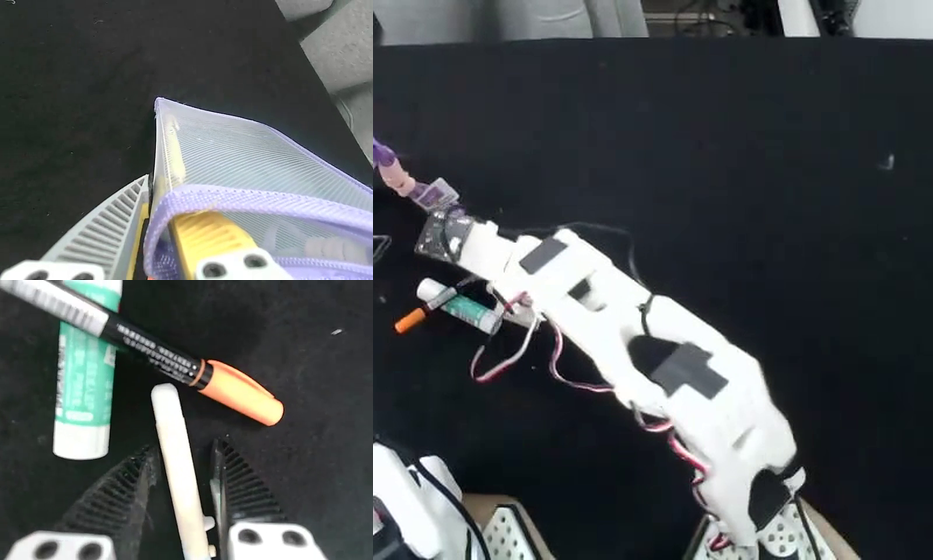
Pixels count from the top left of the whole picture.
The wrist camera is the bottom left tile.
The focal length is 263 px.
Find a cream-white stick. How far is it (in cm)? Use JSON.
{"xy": [172, 417], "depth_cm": 11.6}
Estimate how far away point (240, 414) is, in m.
0.128
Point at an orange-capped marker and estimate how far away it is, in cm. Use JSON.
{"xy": [175, 356], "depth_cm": 9.8}
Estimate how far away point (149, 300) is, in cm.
11.8
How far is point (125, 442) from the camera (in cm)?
12.3
